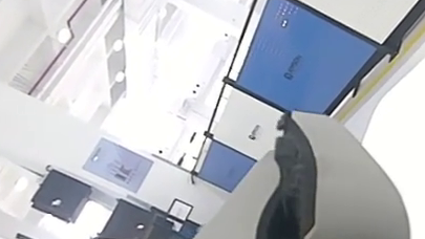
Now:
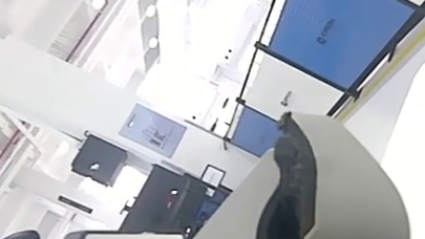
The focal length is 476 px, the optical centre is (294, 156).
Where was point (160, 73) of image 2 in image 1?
[125, 107]
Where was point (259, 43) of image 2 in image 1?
[227, 78]
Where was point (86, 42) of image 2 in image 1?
[50, 76]
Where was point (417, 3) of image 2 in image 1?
[379, 41]
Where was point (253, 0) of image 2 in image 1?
[221, 36]
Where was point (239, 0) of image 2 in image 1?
[207, 36]
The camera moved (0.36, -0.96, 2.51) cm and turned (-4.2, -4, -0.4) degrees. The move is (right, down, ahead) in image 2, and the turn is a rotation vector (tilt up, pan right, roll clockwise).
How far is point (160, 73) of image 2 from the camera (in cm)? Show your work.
In image 1: (125, 107)
Lens distortion: small
Corrected for the turn = (125, 107) rotated by (4.2, 4, 0.4) degrees = (161, 72)
Disparity in x = 161 − 160 = 1 px, too small to triangulate
Estimated depth ≈ 836.2 cm
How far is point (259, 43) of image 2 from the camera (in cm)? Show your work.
In image 1: (227, 78)
Lens distortion: small
Corrected for the turn = (227, 78) rotated by (4.2, 4, 0.4) degrees = (261, 42)
Disparity in x = 261 − 259 = 2 px, too small to triangulate
Estimated depth ≈ 396.3 cm
